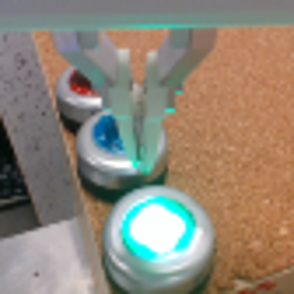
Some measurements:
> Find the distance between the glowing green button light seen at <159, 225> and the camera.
Roughly 0.217 meters from the viewpoint.
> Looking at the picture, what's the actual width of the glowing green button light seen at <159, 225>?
It's about 0.041 meters across.
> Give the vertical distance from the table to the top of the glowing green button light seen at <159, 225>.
It reaches 0.040 meters.
